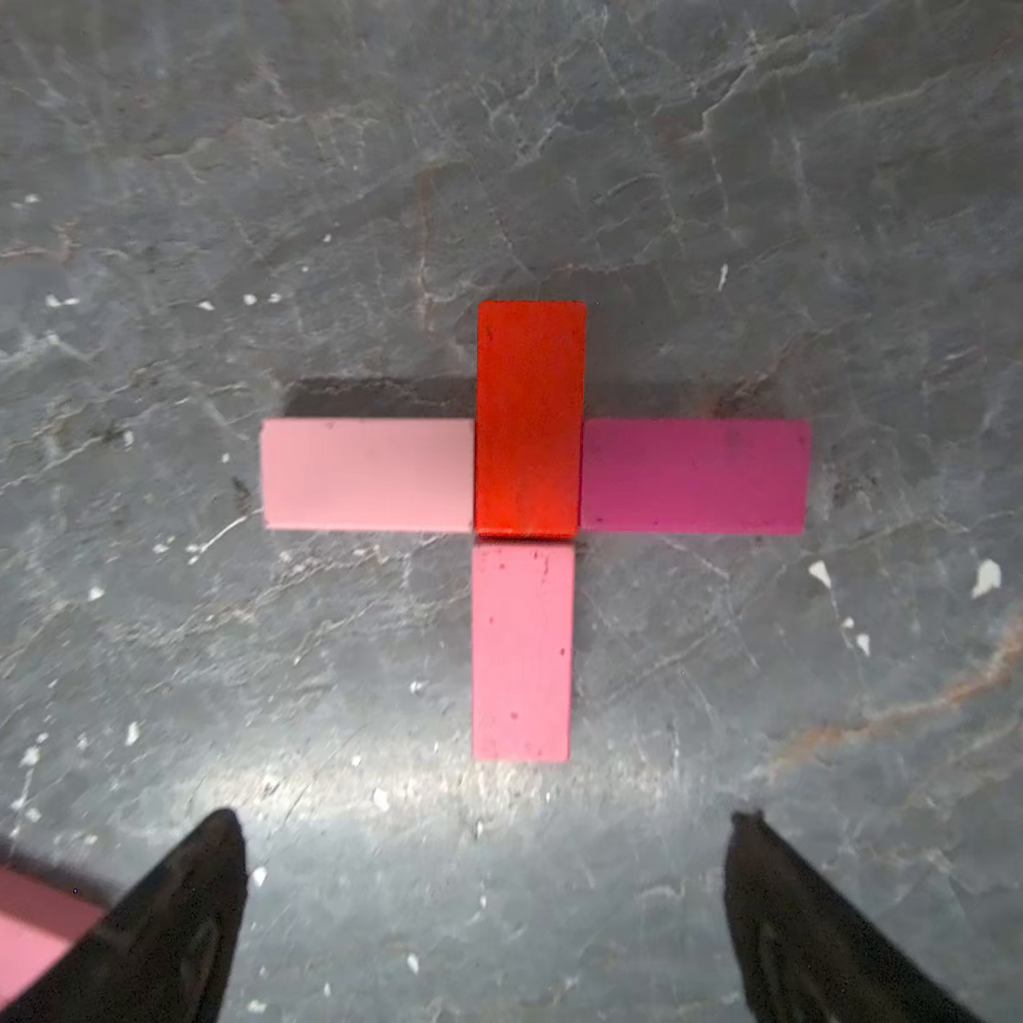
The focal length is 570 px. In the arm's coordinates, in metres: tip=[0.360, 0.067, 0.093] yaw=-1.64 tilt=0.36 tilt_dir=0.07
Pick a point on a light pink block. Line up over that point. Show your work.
Light pink block: at (367, 477)
Going straight down, the gripper lands at: (508, 674)
Offset right in the image ≈ -0.040 m
Offset up in the image ≈ 0.052 m
Image right, in the arm's axes = (cos(yaw), sin(yaw)) = (cos(-1.64), sin(-1.64)) = (-0.069, -0.998)
Image up, in the arm's axes = (-sin(yaw), cos(yaw)) = (0.998, -0.069)
Move = offset right * image right + offset up * image up = -0.040 * (-0.069, -0.998) + 0.052 * (0.998, -0.069) = (0.055, 0.036) m
New position = tip + move = (0.360, 0.067) + (0.055, 0.036) = (0.415, 0.103) m
Distance to move = sqrt(0.055^2 + 0.036^2) = 0.066 m
Already lined up (within 0.02 m)? 0.066 >= 0.02, so no
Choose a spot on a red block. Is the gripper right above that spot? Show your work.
Red block: at (528, 422)
Going straight down, the gripper lands at: (508, 674)
Offset right in the image ≈ 0.004 m
Offset up in the image ≈ 0.066 m
Image right, in the arm's axes = (cos(yaw), sin(yaw)) = (cos(-1.64), sin(-1.64)) = (-0.069, -0.998)
Image up, in the arm's axes = (-sin(yaw), cos(yaw)) = (0.998, -0.069)
Move = offset right * image right + offset up * image up = 0.004 * (-0.069, -0.998) + 0.066 * (0.998, -0.069) = (0.066, -0.009) m
New position = tip + move = (0.360, 0.067) + (0.066, -0.009) = (0.426, 0.058) m
Distance to move = sqrt(0.066^2 + (-0.009)^2) = 0.067 m
Lined up (within 0.02 m)? 0.067 >= 0.02, so no
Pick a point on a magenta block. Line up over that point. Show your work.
Magenta block: at (698, 477)
Going straight down, the gripper lands at: (508, 674)
Offset right in the image ≈ 0.050 m
Offset up in the image ≈ 0.054 m
Image right, in the arm's axes = (cos(yaw), sin(yaw)) = (cos(-1.64), sin(-1.64)) = (-0.069, -0.998)
Image up, in the arm's axes = (-sin(yaw), cos(yaw)) = (0.998, -0.069)
Move = offset right * image right + offset up * image up = 0.050 * (-0.069, -0.998) + 0.054 * (0.998, -0.069) = (0.050, -0.054) m
New position = tip + move = (0.360, 0.067) + (0.050, -0.054) = (0.410, 0.013) m
Distance to move = sqrt(0.050^2 + (-0.054)^2) = 0.074 m
Already lined up (within 0.02 m)? 0.074 >= 0.02, so no
